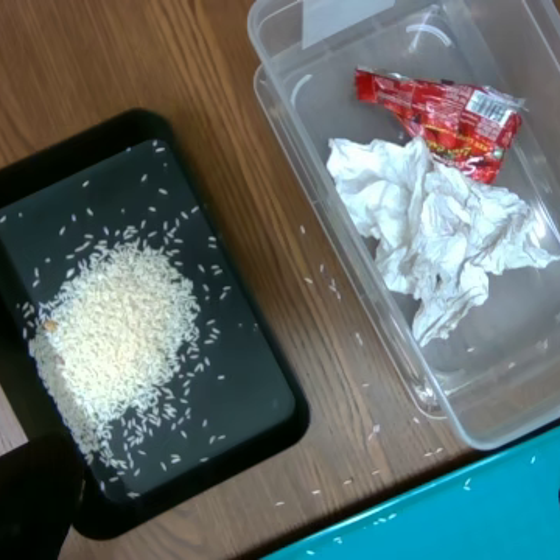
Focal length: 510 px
### For a robot that picked up the teal tray near (483, 514), which way would it carry it to reach the black tray near (251, 405), left or right in the frame?
1) left 2) right
1

### Up or down: where is the teal tray near (483, 514) in the image relative to the black tray near (251, 405)?
1) down 2) up
1

